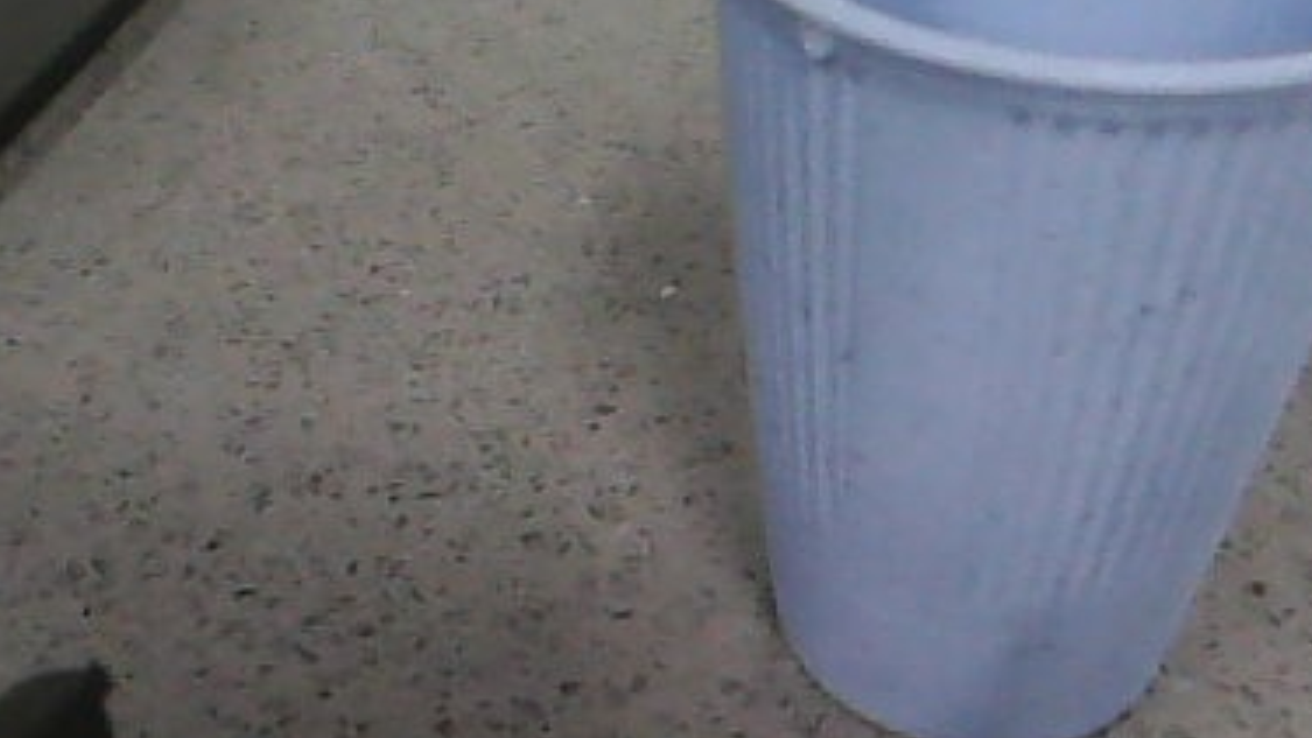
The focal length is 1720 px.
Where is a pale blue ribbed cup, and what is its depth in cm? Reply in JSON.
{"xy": [1117, 218], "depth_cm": 15.7}
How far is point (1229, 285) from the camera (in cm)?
16.4
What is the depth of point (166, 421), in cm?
27.1
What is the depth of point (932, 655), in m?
0.207
